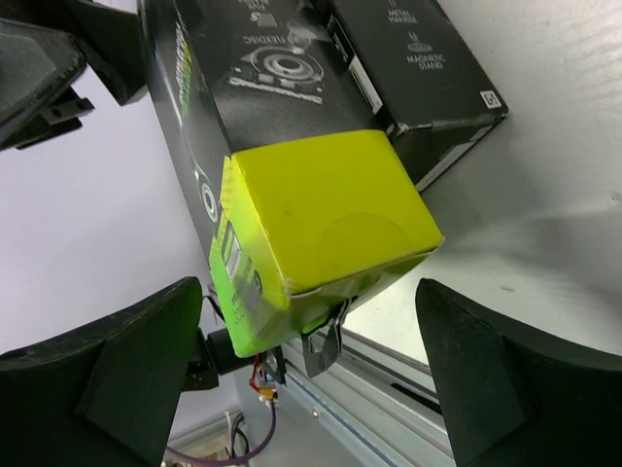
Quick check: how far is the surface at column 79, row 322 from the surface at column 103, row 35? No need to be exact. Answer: About 65 centimeters, straight-line.
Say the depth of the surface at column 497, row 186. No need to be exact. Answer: The depth is 15 centimeters.
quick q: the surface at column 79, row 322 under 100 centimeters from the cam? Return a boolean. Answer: True
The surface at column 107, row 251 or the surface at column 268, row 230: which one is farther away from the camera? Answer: The surface at column 107, row 251, by depth.
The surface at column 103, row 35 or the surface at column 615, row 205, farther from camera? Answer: It would be the surface at column 103, row 35.
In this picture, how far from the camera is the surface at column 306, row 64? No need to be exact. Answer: 13 centimeters from the camera.
